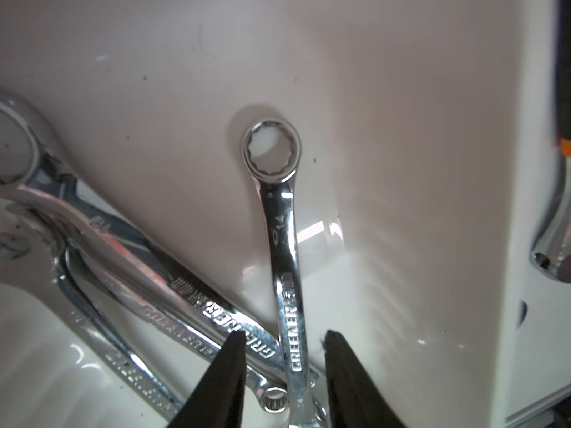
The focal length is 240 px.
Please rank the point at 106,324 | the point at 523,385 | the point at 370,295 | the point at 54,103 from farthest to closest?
1. the point at 523,385
2. the point at 370,295
3. the point at 106,324
4. the point at 54,103

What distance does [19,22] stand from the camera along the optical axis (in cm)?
6.6

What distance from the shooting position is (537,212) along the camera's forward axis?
136 millimetres

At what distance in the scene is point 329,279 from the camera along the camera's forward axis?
0.401 ft

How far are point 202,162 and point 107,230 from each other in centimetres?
4.2

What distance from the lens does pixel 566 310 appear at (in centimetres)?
17.3

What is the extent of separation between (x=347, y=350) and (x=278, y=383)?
2.68 inches

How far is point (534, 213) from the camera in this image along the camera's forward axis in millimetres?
135

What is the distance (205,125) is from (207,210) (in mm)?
31

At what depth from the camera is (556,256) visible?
0.464 feet

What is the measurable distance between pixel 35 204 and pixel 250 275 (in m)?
0.082

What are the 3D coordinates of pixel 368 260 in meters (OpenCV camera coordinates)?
(0.042, 0.022, 0.122)

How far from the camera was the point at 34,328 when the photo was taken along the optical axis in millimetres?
95

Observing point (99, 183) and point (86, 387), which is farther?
point (86, 387)

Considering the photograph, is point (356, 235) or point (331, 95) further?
point (356, 235)

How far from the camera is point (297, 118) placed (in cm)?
9.0

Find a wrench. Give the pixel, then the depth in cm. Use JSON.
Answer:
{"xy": [284, 259], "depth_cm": 10.5}

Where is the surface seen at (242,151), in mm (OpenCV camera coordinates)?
(-16, -23, 91)
